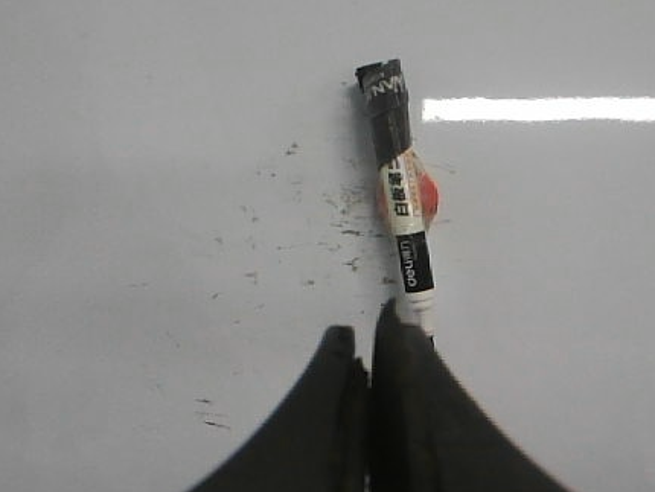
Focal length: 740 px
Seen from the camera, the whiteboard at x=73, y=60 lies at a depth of 366 mm.
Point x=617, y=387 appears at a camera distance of 376 mm.
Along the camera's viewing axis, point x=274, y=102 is 365 mm out.
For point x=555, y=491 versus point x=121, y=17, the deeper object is point x=121, y=17.
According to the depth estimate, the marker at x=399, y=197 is 343 mm from the camera.
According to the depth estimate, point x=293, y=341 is 382 mm from the camera.
